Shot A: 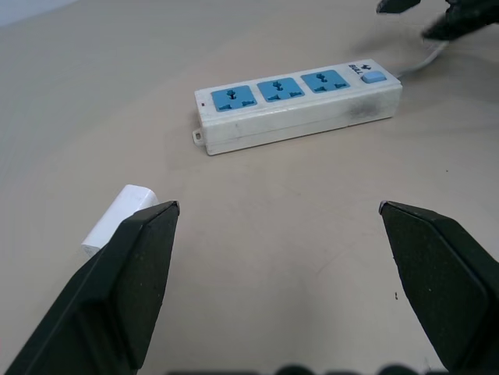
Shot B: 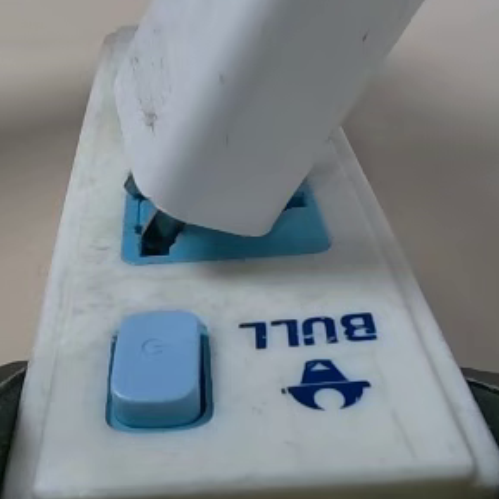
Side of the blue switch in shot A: right.
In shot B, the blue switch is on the left.
